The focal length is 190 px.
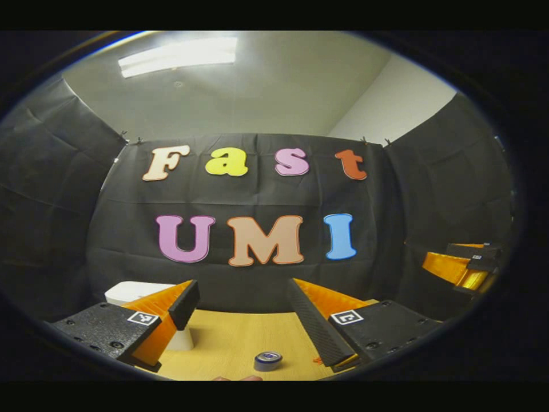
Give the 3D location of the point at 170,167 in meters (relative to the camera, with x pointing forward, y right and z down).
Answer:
(0.882, -0.584, -0.253)

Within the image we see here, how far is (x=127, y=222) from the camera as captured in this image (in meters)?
0.718

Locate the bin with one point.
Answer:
[130, 292]

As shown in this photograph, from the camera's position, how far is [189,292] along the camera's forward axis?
110 mm

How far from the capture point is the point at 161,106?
6.454 feet

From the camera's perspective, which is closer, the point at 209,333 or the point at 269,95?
the point at 209,333

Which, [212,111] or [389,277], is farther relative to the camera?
[212,111]

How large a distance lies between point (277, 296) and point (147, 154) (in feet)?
3.960

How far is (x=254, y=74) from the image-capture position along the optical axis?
70.94 inches

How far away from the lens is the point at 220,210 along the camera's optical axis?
2.672ft

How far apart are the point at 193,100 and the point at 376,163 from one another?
8.486 feet

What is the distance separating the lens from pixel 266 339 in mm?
508

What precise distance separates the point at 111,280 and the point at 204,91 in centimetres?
269.9

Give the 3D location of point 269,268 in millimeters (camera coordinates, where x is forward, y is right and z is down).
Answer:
(770, -15, 318)

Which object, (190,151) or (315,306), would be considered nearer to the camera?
(315,306)

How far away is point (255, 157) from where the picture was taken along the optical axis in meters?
0.964

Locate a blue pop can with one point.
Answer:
(267, 360)

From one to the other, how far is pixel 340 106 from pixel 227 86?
1.663m

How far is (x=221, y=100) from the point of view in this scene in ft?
7.077
